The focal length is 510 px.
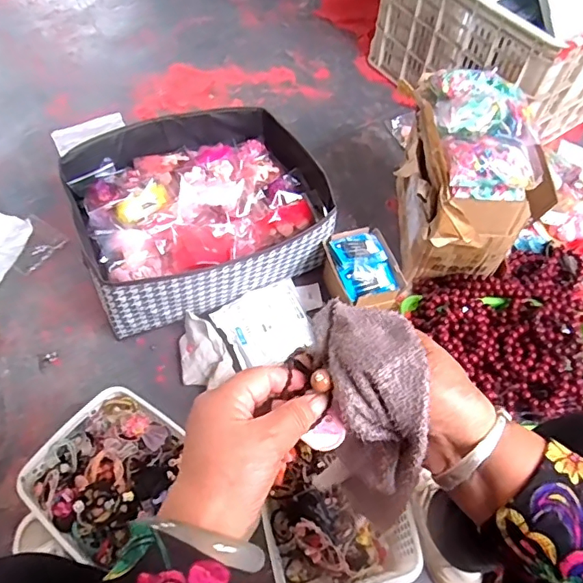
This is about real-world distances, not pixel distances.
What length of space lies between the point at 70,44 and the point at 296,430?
147.0cm

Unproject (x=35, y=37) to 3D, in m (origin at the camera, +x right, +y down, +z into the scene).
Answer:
(-0.703, -0.699, 1.409)

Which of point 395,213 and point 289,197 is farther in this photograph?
point 395,213

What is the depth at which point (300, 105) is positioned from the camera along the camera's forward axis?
4.287 ft

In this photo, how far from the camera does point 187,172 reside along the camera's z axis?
3.154ft

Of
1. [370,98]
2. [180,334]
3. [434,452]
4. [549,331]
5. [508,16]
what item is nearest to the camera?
[434,452]

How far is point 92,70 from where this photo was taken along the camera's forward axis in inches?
53.16

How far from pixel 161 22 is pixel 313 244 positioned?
101.3 centimetres

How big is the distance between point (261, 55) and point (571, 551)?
1.393 meters

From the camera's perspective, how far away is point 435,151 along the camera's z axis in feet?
2.627

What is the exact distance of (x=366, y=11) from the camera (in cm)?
153.0

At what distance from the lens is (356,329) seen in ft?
1.076

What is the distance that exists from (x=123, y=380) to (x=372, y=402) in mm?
657

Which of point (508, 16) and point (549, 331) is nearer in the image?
point (549, 331)

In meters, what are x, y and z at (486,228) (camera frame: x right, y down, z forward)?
(0.316, -0.102, 0.833)

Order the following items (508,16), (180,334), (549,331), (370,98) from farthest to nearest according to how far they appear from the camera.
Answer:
(370,98) > (508,16) > (180,334) > (549,331)

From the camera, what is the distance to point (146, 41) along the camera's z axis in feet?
4.689

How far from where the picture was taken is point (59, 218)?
1025mm

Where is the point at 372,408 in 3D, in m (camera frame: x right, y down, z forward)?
(0.050, 0.073, 0.319)

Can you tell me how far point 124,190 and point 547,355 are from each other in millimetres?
770

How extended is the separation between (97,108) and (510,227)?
3.263ft

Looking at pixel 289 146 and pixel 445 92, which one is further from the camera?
pixel 289 146

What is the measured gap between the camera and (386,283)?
34.36 inches
